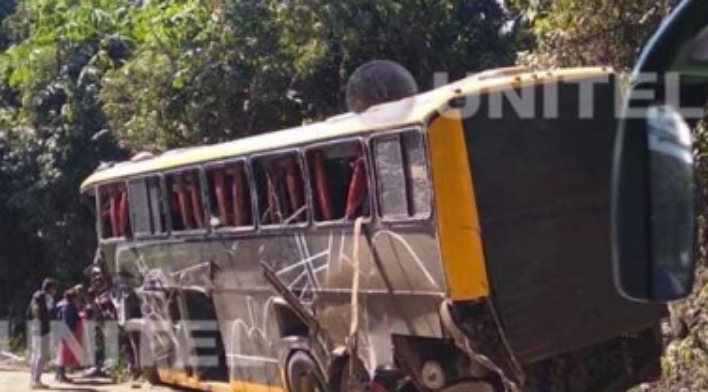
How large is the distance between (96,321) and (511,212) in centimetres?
1058

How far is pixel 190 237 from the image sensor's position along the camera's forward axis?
1637 cm

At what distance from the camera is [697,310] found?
13.3 m

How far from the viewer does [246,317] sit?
15.5 m

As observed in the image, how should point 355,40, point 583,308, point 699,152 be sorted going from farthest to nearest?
point 355,40 → point 699,152 → point 583,308

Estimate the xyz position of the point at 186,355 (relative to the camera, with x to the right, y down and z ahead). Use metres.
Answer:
(-2.20, 2.10, 17.57)

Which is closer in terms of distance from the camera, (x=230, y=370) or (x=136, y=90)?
(x=230, y=370)

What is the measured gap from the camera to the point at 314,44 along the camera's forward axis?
1932 cm

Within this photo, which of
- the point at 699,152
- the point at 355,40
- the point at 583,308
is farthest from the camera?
the point at 355,40

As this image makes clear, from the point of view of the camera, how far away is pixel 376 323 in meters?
12.6

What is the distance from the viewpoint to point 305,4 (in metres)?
19.4

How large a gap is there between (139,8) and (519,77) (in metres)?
16.7

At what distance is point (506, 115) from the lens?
1157 cm

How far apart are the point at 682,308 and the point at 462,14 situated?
7.55 m

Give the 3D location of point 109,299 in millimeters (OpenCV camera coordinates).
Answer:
(-3673, 1554, 20154)

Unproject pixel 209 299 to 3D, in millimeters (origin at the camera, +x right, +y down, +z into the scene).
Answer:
(-1803, 1288, 16706)

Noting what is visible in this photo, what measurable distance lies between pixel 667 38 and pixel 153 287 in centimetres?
1592

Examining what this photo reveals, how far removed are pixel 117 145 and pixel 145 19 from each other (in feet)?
9.76

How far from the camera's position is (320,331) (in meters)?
13.8

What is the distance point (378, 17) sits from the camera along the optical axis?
19094 mm

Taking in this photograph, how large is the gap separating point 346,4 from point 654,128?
1700 cm

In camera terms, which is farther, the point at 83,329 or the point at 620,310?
the point at 83,329

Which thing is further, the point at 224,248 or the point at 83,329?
the point at 83,329
